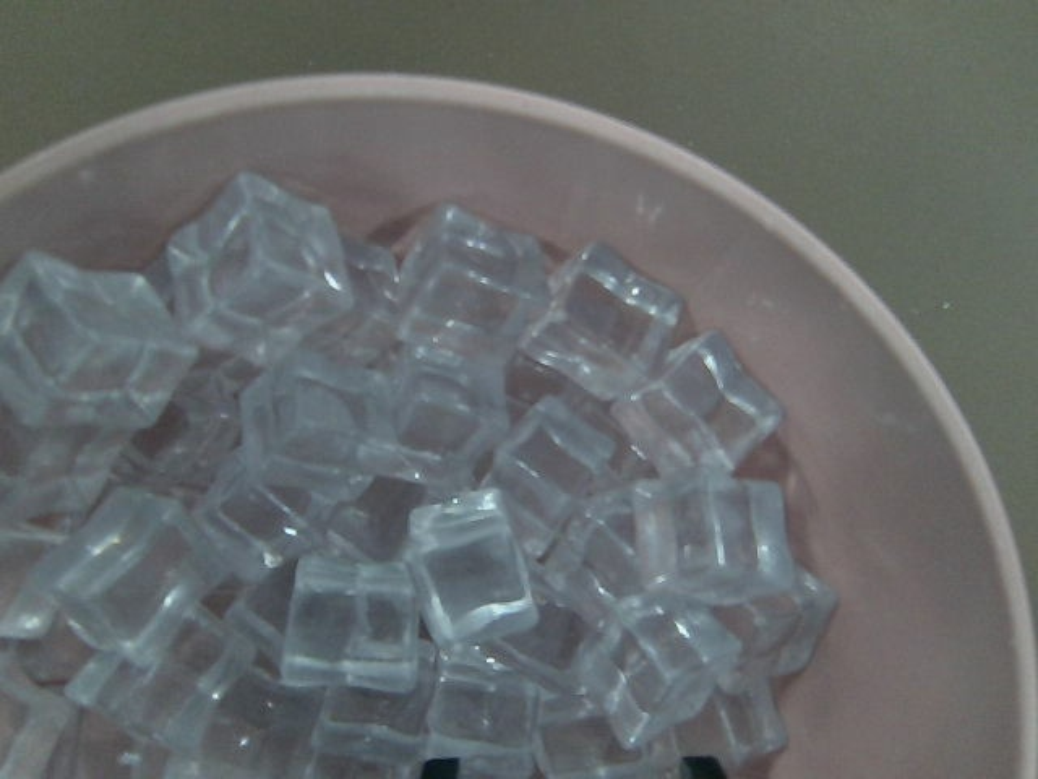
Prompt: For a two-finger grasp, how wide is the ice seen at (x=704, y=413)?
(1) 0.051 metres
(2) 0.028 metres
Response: (2)

